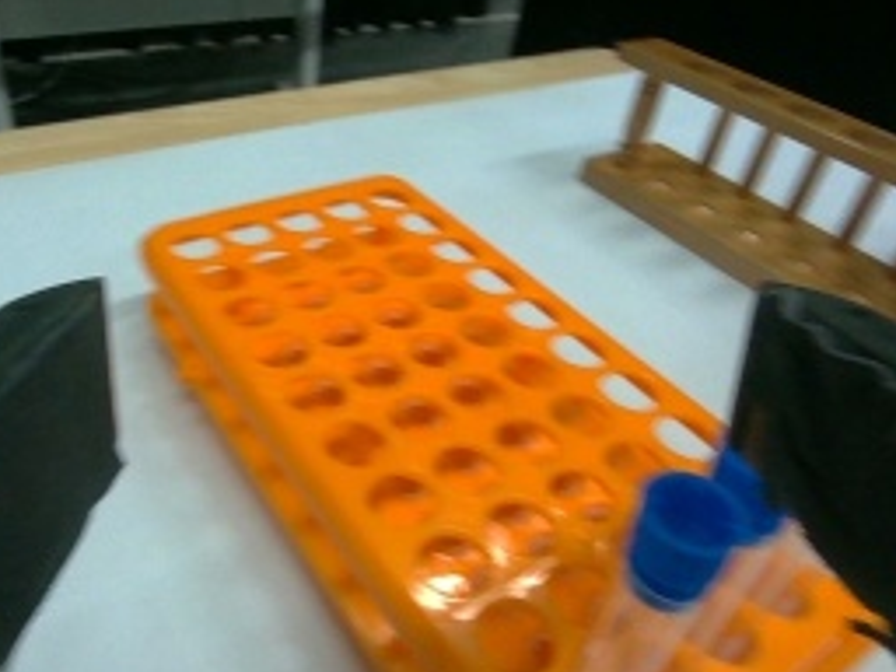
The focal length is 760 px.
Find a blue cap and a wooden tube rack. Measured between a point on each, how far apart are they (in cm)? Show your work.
Blue cap: at (684, 533), depth ≈ 12.3 cm
Wooden tube rack: at (754, 232), depth ≈ 40.6 cm
Gap across the image ≈ 17.7 cm
Depth gap = 40.6 − 12.3 = 28.3 cm
Straight-line distance = √(gap across the image² + depth gap²) = √(17.7² + 28.3²) = 33.4 cm
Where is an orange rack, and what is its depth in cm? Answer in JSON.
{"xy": [449, 425], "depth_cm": 22.4}
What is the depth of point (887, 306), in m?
0.362
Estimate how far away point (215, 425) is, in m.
0.281
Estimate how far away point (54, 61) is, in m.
2.113
